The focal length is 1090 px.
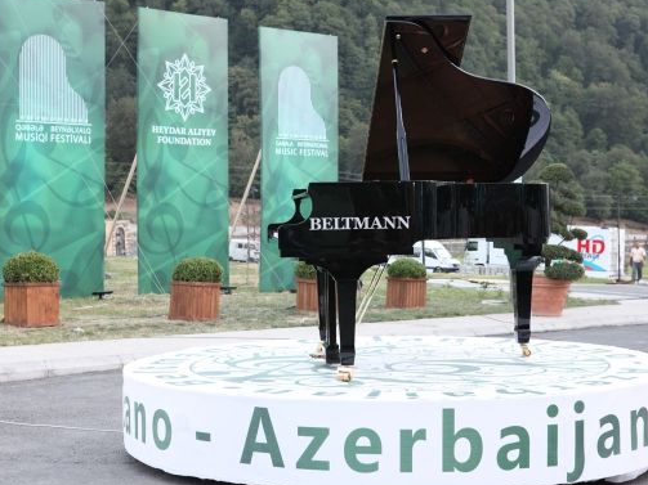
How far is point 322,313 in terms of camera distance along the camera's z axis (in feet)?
31.6

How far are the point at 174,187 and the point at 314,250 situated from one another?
1715cm

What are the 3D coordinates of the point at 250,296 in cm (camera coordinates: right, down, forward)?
(-171, 126, 2539)

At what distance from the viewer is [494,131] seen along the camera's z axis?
10078 millimetres

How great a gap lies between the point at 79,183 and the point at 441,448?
18487mm

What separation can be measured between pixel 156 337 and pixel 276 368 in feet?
25.9

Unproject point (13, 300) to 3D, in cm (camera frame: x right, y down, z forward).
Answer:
(-506, 94, 1785)

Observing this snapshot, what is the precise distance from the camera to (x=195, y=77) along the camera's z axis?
83.0 ft

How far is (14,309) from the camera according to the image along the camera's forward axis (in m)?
17.8

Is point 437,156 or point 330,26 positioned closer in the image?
point 437,156

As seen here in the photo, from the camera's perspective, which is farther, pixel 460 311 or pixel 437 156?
pixel 460 311

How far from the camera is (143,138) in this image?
24.4 m

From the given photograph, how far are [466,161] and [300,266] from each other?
438 inches

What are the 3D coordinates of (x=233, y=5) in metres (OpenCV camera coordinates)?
(-6.27, -16.49, 76.06)

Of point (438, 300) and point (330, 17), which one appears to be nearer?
point (438, 300)

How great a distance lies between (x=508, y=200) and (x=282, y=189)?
17590 mm

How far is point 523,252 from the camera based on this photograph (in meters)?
9.26

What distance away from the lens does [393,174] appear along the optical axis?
10.5 meters

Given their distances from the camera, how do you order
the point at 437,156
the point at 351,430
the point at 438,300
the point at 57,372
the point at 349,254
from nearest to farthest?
the point at 351,430 → the point at 349,254 → the point at 437,156 → the point at 57,372 → the point at 438,300

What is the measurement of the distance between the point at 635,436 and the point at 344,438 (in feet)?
6.32

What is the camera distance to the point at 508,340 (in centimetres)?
1075

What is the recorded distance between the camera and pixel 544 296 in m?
20.7

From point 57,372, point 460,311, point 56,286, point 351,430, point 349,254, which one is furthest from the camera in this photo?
point 460,311
